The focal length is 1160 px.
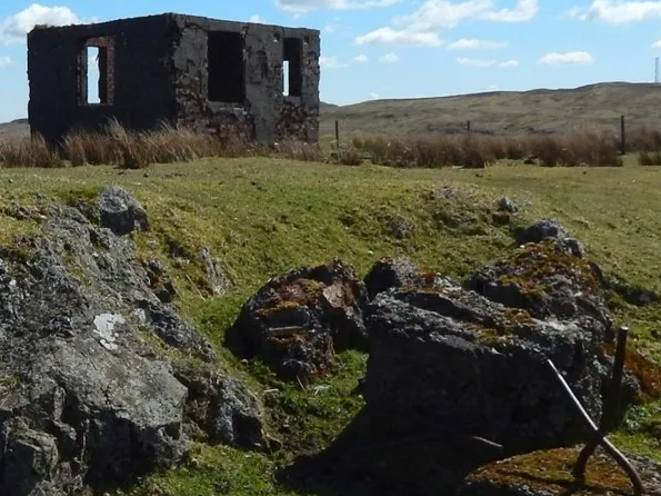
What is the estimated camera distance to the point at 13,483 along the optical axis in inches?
268

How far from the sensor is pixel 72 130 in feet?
74.0

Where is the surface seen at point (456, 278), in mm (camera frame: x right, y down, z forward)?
(1308, 322, 12197)

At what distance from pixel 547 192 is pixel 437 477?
34.7 feet

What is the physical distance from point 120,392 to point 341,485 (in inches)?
63.2

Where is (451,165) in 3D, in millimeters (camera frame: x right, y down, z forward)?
(2395, -1634, 23315)

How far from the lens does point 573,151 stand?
26576 millimetres

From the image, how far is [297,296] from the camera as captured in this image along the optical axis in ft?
31.8

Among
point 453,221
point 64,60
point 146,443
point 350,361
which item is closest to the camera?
point 146,443

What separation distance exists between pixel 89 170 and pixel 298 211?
405 centimetres

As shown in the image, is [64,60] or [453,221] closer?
[453,221]

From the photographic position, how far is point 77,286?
27.9 feet

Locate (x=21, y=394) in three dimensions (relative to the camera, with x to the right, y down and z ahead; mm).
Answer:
(-1968, 928, 7252)

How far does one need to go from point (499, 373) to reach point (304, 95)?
55.7 ft

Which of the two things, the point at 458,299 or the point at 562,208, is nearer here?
the point at 458,299

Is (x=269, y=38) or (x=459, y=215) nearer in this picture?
(x=459, y=215)

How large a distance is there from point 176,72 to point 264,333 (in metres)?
12.8

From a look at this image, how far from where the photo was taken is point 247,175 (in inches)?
600

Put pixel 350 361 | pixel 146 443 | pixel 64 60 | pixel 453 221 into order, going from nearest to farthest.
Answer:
pixel 146 443 < pixel 350 361 < pixel 453 221 < pixel 64 60

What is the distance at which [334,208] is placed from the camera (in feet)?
44.0

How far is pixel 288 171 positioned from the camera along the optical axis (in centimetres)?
1621

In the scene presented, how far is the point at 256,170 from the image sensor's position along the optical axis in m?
16.1

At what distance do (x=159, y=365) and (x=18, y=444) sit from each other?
140 cm
